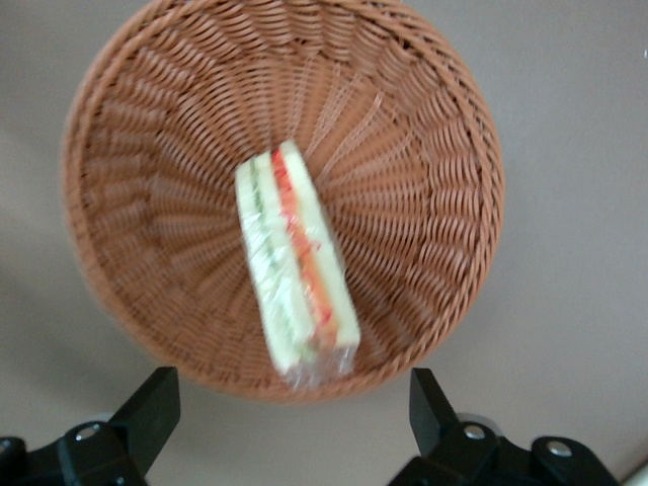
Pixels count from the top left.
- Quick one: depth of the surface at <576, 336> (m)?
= 0.334
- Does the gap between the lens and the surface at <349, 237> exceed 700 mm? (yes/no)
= no
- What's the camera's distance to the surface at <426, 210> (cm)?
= 30.2
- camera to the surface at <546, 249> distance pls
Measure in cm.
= 31.4
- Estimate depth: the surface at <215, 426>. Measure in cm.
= 37.5
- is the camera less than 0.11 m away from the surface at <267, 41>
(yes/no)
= no
